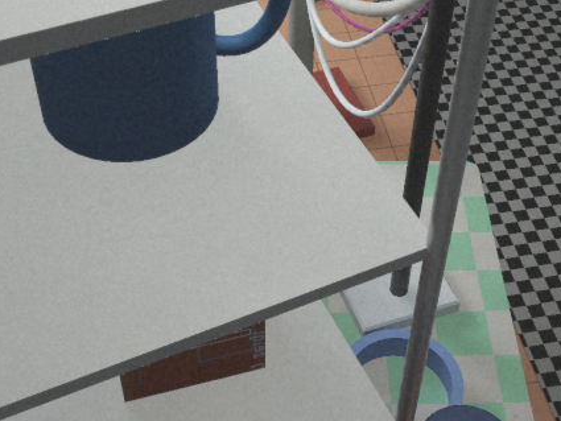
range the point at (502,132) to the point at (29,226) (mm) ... 1980
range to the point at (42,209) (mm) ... 422
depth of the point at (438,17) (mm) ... 571
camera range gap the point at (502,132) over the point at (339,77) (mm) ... 1330
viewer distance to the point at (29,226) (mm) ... 415
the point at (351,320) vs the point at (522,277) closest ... point at (351,320)
